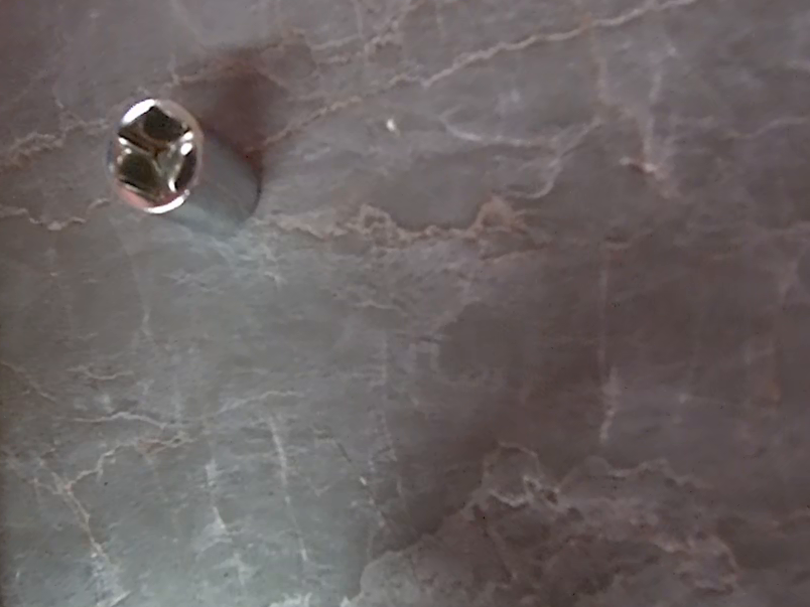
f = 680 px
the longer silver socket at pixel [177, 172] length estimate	26 millimetres
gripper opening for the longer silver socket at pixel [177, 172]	16 millimetres
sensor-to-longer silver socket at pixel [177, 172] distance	111 millimetres
